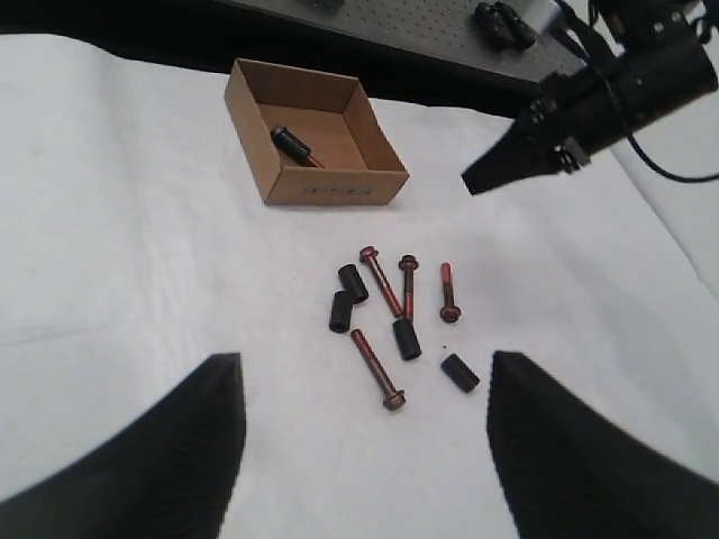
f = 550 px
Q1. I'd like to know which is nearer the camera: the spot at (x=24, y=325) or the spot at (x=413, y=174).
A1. The spot at (x=24, y=325)

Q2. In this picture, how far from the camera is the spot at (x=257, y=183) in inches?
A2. ~21.0in

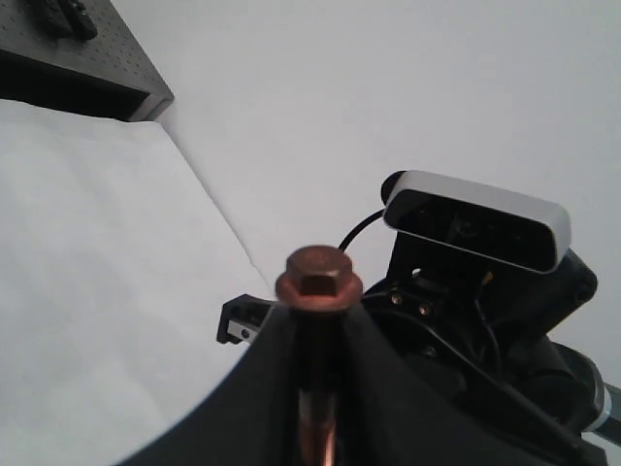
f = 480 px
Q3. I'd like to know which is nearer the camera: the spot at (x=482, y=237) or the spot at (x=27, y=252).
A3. The spot at (x=482, y=237)

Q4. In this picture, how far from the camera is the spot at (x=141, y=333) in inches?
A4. ~21.3in

